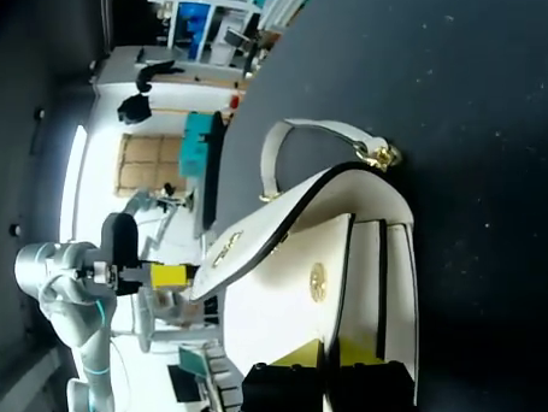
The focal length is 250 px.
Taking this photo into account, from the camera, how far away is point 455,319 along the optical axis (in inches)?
3.04

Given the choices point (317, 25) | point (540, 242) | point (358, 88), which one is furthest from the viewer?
point (317, 25)

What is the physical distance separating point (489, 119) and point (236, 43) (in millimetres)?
2220

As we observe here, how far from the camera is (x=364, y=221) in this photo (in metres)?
0.120

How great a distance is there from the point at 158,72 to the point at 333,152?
3.480 meters

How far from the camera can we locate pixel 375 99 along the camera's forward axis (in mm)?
142

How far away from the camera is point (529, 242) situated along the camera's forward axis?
53 millimetres

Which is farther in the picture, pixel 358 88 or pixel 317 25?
pixel 317 25

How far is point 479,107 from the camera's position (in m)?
0.076

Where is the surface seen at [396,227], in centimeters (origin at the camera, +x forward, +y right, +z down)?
(10.8, 5.7, 0.9)

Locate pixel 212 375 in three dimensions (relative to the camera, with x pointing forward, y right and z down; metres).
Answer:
(1.604, -0.539, 1.242)

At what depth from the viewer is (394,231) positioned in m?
0.109

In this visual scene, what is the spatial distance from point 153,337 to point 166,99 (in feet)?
9.718

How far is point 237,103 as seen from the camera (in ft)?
11.492

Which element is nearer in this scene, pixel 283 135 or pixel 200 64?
pixel 283 135

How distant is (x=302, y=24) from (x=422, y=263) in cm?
33.8

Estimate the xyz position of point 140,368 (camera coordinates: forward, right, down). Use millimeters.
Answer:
(2449, -1840, 1899)

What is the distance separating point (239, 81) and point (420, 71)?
12.017ft

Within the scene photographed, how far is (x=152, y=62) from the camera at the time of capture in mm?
2897

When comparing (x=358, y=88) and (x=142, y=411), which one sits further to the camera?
(x=142, y=411)

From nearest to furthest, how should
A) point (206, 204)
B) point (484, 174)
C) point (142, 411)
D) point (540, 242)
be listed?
point (540, 242) < point (484, 174) < point (206, 204) < point (142, 411)

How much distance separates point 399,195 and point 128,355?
3.538m

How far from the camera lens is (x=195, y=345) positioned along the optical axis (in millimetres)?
1786
